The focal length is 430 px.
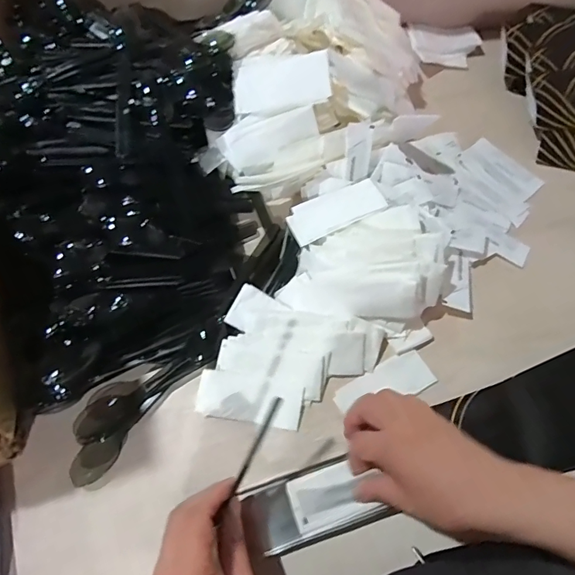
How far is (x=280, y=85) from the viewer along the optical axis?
43.7cm

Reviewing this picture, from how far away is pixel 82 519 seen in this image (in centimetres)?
37.1

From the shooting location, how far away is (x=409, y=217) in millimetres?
427

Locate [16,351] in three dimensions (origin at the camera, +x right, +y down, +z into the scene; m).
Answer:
(-0.251, 0.059, 0.397)

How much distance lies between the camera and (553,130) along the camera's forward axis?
0.515m

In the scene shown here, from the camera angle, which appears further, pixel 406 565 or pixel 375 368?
pixel 375 368

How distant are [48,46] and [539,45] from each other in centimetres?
56.2

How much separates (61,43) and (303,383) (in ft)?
1.378

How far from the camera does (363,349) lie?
41.6 centimetres

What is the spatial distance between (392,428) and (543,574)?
0.136m

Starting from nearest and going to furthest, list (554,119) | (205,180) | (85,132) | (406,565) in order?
(406,565) < (85,132) < (205,180) < (554,119)

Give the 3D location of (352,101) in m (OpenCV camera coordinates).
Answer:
(0.070, -0.200, 0.460)

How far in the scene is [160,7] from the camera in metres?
0.516

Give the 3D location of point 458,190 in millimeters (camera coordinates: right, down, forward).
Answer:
(192, -110, 484)

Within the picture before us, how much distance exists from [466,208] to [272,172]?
21.8 cm

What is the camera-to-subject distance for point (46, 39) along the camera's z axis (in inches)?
17.19

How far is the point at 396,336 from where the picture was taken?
42.8 cm

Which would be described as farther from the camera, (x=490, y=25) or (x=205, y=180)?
(x=490, y=25)

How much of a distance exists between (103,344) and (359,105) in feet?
1.159

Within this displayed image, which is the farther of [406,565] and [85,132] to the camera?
[85,132]

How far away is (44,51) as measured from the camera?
430 millimetres

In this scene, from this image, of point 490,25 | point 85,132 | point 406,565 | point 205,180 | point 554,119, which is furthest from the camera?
point 490,25

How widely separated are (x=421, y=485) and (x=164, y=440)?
22.8cm
